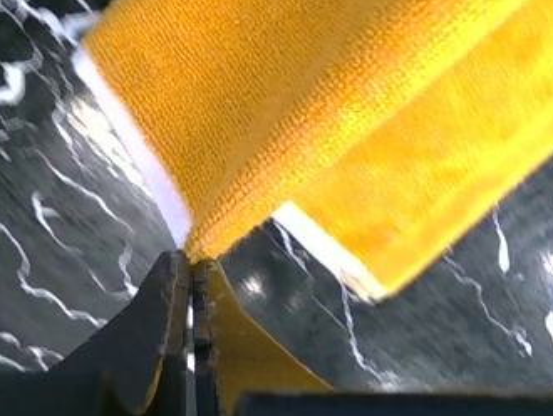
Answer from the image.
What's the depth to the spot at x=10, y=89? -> Roughly 21.8 cm
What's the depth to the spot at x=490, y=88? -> Roughly 23.5 cm
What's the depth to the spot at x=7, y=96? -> Roughly 21.9 cm
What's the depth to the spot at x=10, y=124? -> Roughly 22.3 cm
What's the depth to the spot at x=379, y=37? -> Roughly 13.1 cm
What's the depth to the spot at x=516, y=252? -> Roughly 27.6 cm
